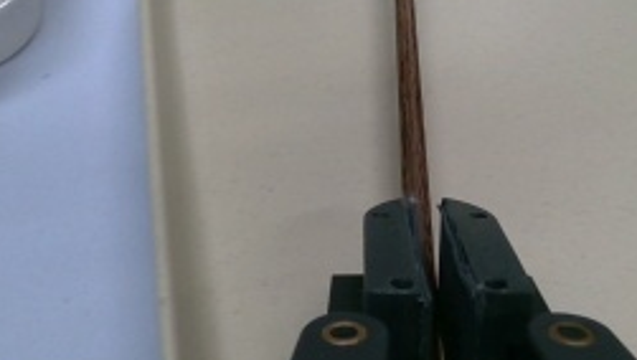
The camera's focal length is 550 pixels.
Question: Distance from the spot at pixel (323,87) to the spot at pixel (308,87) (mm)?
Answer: 4 mm.

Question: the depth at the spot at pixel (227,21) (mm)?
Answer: 165 mm.

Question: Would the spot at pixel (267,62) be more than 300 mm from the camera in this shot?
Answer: Nope.

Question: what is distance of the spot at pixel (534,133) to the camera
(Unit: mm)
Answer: 140 mm.

